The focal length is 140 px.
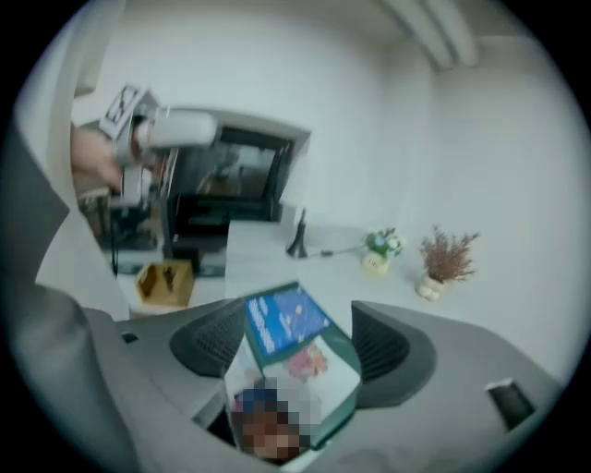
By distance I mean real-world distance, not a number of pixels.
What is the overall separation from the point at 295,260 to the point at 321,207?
57.4 centimetres

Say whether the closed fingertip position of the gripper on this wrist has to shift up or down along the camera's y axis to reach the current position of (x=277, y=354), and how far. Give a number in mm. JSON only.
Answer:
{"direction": "down", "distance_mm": 111}

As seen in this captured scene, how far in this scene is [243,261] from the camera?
454 mm

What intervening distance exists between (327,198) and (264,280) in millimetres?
775

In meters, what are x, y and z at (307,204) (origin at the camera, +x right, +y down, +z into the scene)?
(0.031, -0.090, 0.423)

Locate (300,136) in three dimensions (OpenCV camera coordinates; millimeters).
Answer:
(25, -682, 857)

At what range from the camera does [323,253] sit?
0.59 meters

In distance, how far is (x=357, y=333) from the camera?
74 millimetres

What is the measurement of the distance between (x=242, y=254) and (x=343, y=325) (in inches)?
15.81

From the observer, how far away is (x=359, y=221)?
115.4cm

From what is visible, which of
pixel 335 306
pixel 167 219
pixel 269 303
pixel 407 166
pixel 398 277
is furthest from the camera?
pixel 167 219

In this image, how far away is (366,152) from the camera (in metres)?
0.94

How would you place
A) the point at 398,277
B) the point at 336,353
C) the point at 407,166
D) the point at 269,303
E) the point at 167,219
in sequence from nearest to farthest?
the point at 336,353 < the point at 269,303 < the point at 398,277 < the point at 407,166 < the point at 167,219

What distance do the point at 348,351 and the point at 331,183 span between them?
958 millimetres

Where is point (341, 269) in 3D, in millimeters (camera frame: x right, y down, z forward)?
(173, 140, 520)

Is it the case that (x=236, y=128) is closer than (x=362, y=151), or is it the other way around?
(x=236, y=128)

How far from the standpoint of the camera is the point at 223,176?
1525 mm

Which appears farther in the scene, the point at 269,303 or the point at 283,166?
the point at 283,166

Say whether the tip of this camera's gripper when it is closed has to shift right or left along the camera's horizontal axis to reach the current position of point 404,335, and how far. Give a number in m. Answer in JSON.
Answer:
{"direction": "right", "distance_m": 0.050}

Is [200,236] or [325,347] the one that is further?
[200,236]

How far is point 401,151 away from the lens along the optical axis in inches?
29.90

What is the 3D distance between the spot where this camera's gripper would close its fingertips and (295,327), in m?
0.13

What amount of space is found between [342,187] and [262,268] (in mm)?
845

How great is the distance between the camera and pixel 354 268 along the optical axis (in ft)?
1.77

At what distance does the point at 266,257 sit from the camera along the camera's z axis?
1.675 ft

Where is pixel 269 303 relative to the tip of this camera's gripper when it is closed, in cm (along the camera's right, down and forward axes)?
(-4.2, 7.1, 12.1)

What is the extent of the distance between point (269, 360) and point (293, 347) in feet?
0.12
